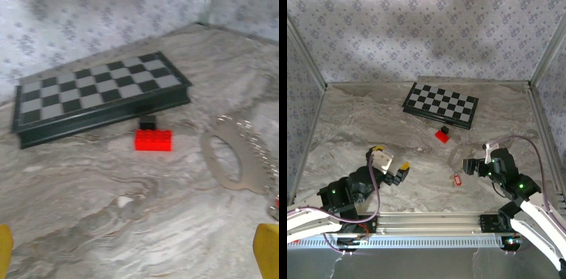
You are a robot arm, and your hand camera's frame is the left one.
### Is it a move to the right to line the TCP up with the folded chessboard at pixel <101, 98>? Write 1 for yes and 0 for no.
0

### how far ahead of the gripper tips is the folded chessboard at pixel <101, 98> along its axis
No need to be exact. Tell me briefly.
Estimated 401mm.

